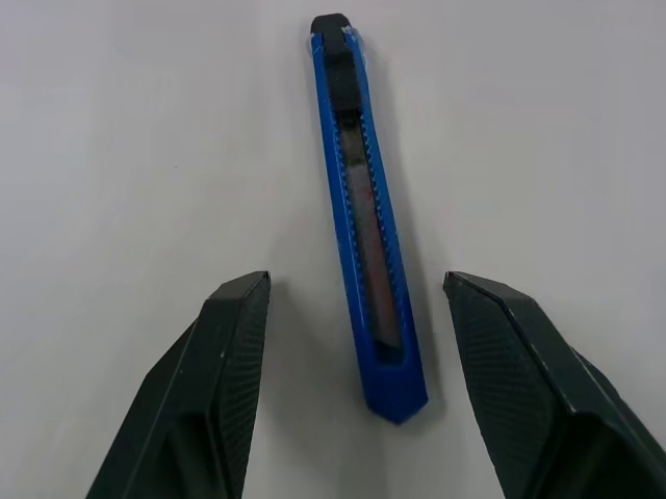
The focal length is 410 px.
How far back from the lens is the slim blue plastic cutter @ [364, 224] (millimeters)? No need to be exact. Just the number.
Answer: 109
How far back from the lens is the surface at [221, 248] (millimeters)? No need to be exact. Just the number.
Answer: 114
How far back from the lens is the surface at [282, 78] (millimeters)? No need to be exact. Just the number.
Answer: 132
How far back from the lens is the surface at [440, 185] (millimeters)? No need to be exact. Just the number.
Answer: 116
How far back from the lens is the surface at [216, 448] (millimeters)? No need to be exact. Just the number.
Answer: 63
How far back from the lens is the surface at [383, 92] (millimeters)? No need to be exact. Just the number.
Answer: 128
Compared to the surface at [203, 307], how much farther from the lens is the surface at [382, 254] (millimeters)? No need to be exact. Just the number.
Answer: 31
